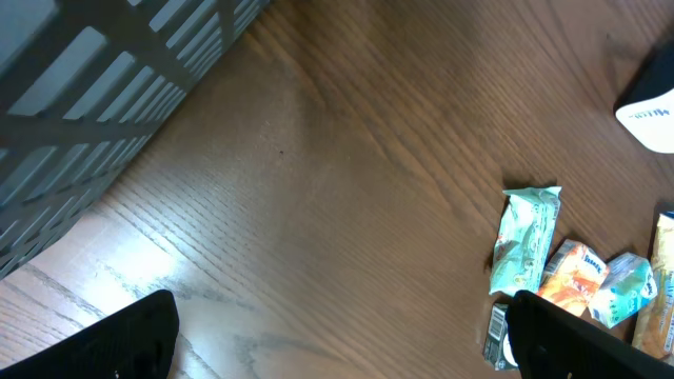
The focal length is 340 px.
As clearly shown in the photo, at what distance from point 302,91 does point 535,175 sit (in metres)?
0.258

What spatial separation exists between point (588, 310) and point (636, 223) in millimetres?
118

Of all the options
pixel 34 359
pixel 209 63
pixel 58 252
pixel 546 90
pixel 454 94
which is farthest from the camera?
pixel 546 90

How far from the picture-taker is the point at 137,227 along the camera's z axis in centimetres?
27.7

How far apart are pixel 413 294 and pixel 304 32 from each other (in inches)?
10.48

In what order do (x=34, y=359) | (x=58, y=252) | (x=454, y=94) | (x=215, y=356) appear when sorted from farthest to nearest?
(x=454, y=94) → (x=215, y=356) → (x=58, y=252) → (x=34, y=359)

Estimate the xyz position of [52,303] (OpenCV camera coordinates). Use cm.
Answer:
(-22.9, 9.1, 27.0)

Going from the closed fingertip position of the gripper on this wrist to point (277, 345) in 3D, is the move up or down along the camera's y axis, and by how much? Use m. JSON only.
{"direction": "down", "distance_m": 0.111}

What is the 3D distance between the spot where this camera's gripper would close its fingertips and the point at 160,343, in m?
0.047

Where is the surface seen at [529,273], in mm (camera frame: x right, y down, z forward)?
(184, 80, 329)

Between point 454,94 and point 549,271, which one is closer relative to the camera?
point 454,94

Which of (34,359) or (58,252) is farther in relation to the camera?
(58,252)

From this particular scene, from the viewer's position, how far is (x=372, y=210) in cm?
32.3

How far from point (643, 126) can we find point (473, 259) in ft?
0.769

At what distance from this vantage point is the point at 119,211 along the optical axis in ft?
0.895

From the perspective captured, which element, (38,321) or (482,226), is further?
(482,226)

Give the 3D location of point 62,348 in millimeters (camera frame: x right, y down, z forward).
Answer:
(-53, 30, 65)

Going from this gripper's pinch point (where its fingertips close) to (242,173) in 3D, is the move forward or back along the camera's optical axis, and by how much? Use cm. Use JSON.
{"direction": "forward", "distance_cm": 19.6}

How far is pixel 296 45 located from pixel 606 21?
0.331 metres

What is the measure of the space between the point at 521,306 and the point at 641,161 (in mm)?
438

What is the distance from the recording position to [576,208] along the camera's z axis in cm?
37.9

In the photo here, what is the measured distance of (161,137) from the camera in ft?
0.896

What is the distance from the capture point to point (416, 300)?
346 millimetres

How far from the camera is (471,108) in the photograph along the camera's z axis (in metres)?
0.334

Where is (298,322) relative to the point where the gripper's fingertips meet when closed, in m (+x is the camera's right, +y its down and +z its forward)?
(-0.037, 0.090, 0.224)

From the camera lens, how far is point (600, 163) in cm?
37.9

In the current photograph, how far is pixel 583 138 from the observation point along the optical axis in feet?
1.212
